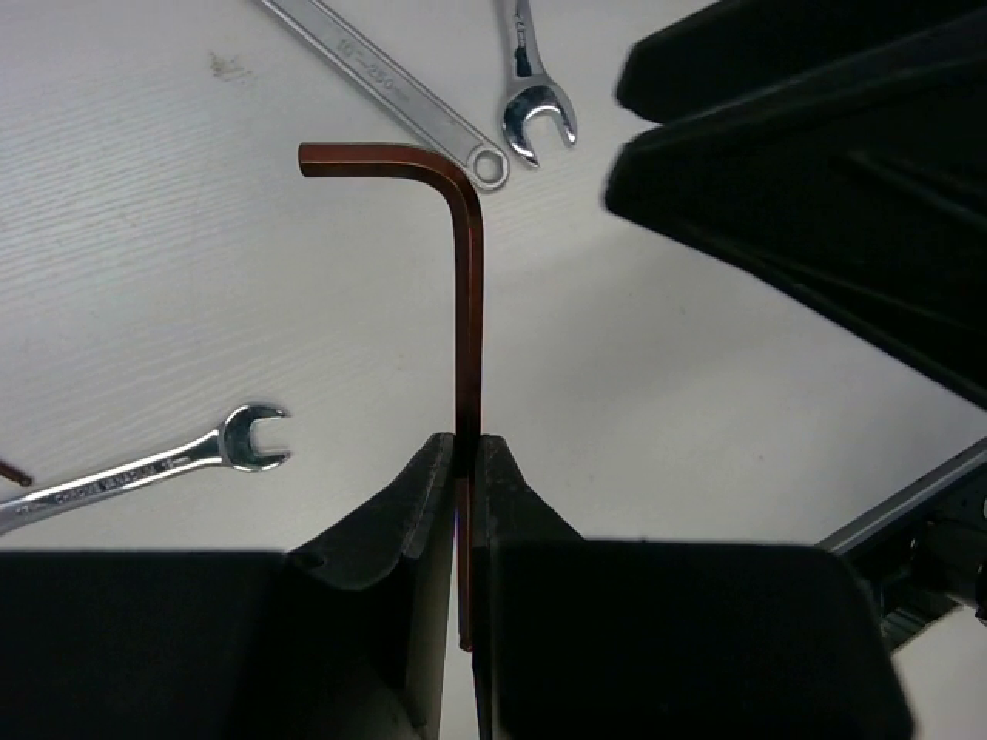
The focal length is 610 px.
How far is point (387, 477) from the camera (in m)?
0.352
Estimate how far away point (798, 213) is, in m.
0.091
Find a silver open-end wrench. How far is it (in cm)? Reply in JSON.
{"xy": [406, 99], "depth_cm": 32.5}
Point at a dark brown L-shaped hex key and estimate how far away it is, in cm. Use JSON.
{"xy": [324, 161], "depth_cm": 11.0}
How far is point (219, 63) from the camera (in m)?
0.298
